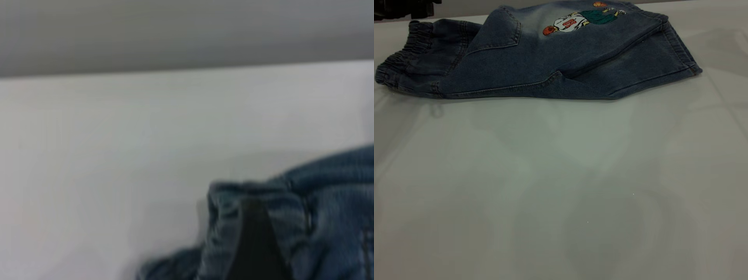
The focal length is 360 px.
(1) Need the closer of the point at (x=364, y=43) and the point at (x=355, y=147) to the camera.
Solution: The point at (x=355, y=147).
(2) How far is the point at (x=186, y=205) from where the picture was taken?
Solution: 22.9 centimeters.
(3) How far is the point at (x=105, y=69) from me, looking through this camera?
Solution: 35.6 centimeters.
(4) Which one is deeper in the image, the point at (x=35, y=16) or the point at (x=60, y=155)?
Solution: The point at (x=35, y=16).
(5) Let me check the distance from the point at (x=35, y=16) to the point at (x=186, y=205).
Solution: 21.0 centimeters.
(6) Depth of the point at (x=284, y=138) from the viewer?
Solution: 25.5 centimeters.
